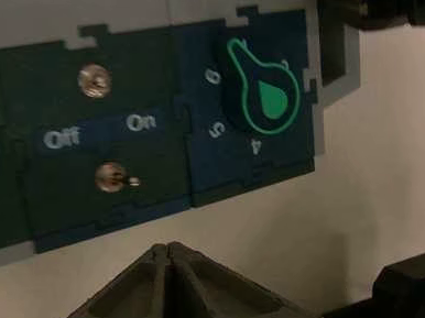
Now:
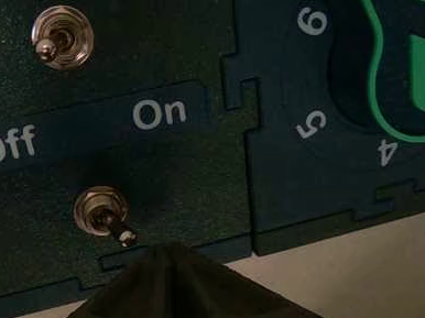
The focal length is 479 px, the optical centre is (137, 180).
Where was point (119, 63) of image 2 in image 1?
[121, 95]
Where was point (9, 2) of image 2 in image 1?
[70, 63]
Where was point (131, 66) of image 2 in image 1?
[127, 97]
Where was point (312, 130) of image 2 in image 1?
[217, 133]
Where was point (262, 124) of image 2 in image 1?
[192, 129]
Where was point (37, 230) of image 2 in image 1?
[76, 189]
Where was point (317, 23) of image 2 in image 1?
[215, 78]
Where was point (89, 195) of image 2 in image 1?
[105, 166]
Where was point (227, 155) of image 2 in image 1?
[175, 146]
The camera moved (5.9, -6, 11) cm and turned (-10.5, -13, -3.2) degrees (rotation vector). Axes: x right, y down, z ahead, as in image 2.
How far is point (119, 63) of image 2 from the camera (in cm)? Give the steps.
In image 1: (121, 95)
Lens distortion: small
With the camera's turn undone = (121, 95) rotated by (10.5, 13, 3.2) degrees = (241, 0)
Disparity in x = 241 - 119 = 122 px
Pixels from centre = 241 - 137 = 104 px
Depth = (focal length × move right - pixels from centre × move ahead) / disparity = (479 × 5.9 - 104 × 11) / 122 = (2826.1 - 1144) / 122 = 1682.1 / 122 = 13.8 cm
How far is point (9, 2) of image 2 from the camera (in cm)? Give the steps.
In image 1: (70, 63)
Lens distortion: small
With the camera's turn undone = (70, 63) rotated by (10.5, 13, 3.2) degrees = (188, -36)
Disparity in x = 188 - 9 = 179 px
Pixels from centre = 188 - 137 = 51 px
Depth = (focal length × move right - pixels from centre × move ahead) / disparity = (479 × 5.9 - 51 × 11) / 179 = (2826.1 - 561) / 179 = 2265.1 / 179 = 12.7 cm
